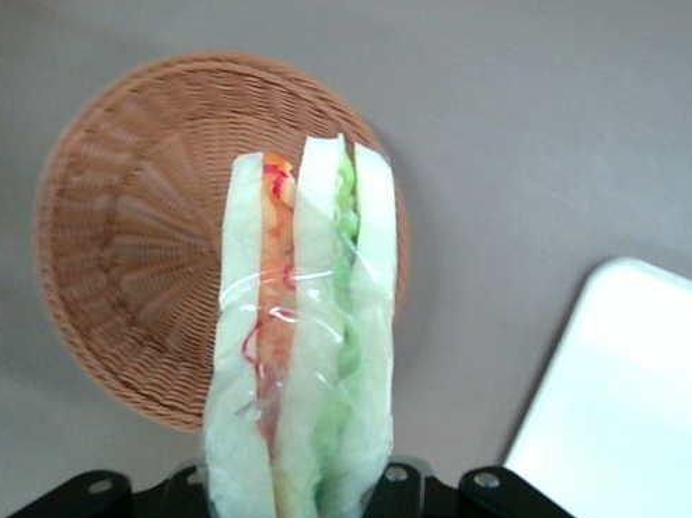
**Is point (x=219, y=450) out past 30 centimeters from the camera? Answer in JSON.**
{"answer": false}

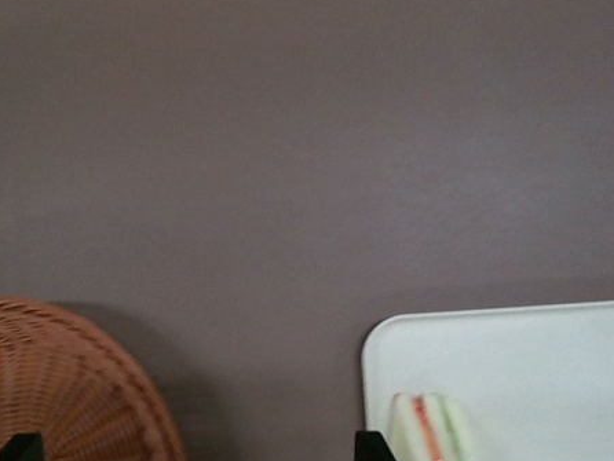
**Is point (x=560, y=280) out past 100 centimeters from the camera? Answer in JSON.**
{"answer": false}

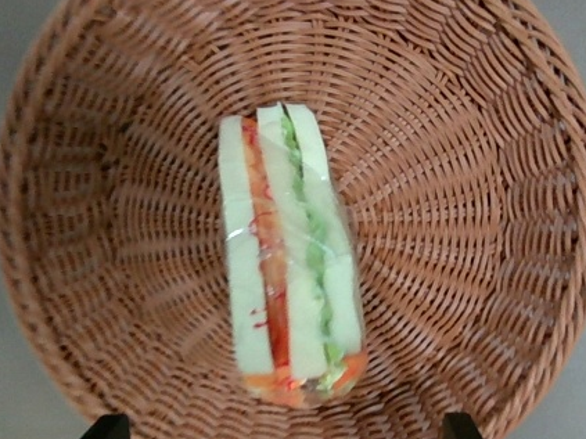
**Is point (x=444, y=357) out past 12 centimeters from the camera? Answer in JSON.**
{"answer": true}

